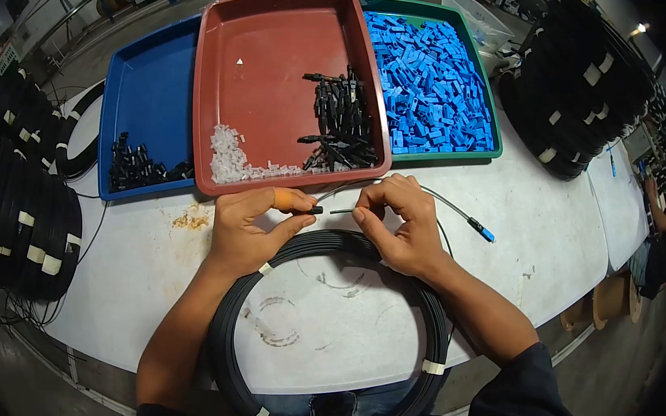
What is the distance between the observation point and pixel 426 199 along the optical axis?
0.775 ft

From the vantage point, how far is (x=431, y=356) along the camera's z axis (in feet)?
0.814

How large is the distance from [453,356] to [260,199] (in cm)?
31.7

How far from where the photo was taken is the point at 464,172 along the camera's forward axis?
0.372 metres

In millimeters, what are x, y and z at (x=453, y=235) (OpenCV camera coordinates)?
(178, 39, 336)

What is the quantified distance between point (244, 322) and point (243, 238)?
5.19 inches

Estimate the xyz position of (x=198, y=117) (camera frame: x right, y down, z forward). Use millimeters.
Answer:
(-185, -127, 291)

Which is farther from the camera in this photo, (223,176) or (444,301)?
(223,176)

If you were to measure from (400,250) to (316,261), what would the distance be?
4.84 inches

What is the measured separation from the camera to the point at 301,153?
35.8 centimetres

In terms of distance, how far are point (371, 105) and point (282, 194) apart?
0.667 ft

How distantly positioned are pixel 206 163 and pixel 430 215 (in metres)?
0.290

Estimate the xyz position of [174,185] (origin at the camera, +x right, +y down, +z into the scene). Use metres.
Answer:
(-0.231, -0.034, 0.311)

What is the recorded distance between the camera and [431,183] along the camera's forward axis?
0.360 m

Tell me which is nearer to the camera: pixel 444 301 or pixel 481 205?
pixel 444 301

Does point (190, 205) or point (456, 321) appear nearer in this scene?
point (456, 321)

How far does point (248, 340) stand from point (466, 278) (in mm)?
280

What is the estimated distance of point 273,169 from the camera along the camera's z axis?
351mm

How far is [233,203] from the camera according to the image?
0.217 m

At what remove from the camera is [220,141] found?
33.2 cm

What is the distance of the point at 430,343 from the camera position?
26.1 centimetres
